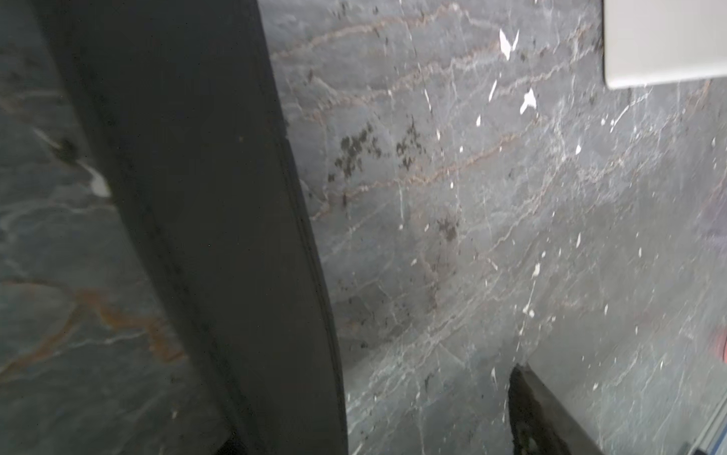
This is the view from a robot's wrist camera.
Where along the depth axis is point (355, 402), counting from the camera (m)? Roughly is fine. ~0.11 metres
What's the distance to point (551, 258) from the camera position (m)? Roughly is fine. ~0.15 metres
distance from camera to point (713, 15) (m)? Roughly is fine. ~0.11 metres
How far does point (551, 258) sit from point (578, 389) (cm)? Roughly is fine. ~9 centimetres
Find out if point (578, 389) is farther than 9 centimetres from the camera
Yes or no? yes
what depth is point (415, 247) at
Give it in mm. ~113 millimetres
